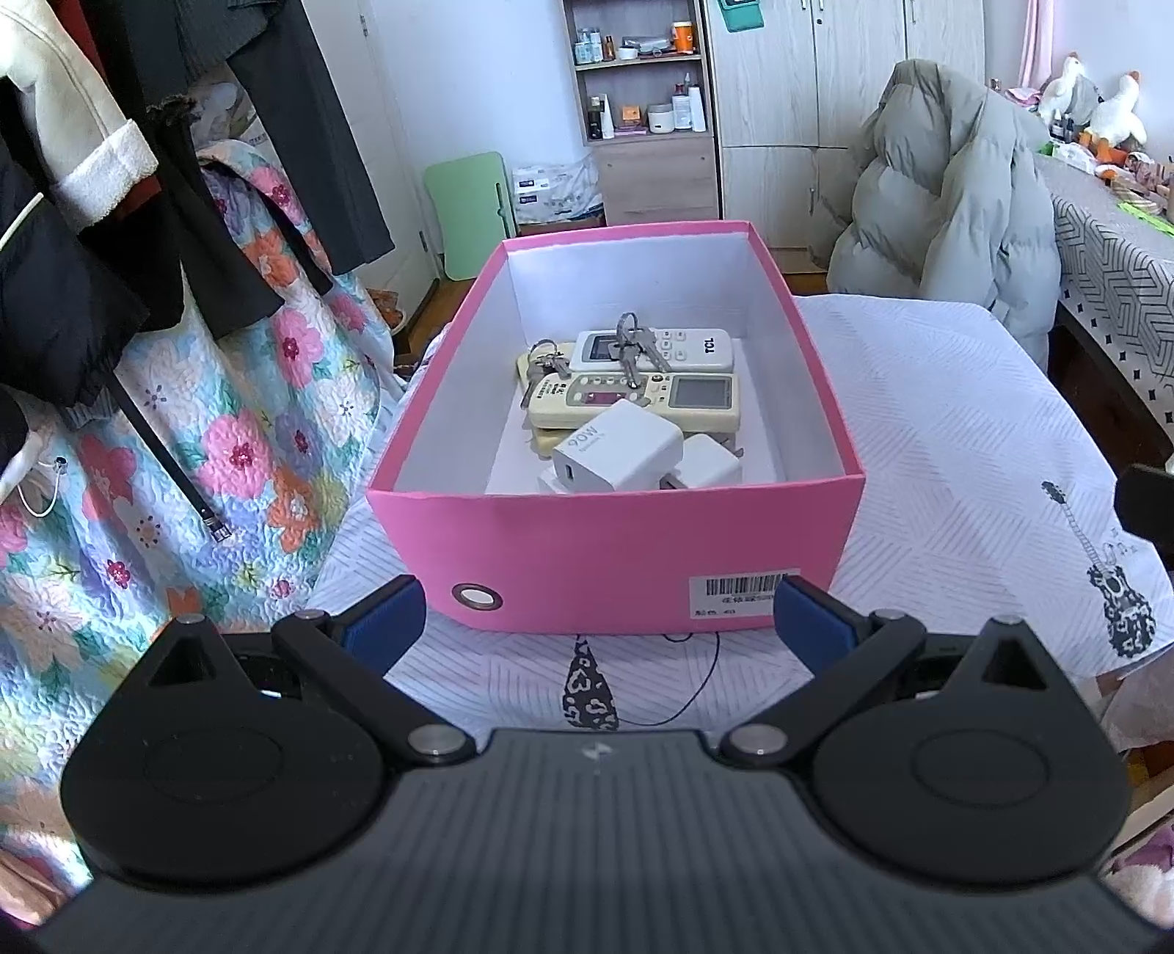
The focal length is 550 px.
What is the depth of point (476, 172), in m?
2.168
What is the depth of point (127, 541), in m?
0.572
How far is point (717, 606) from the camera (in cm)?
24.6
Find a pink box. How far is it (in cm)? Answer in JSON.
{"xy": [666, 561], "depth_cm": 22.2}
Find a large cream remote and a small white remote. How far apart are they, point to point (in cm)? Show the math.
Large cream remote: at (698, 402), depth ≈ 34.4 cm
Small white remote: at (690, 349), depth ≈ 39.7 cm
Difference across the image ≈ 4.5 cm
Depth difference = 39.7 - 34.4 = 5.3 cm
Total distance = sqrt(difference across the image^2 + depth difference^2) = sqrt(4.5^2 + 5.3^2) = 7.0 cm
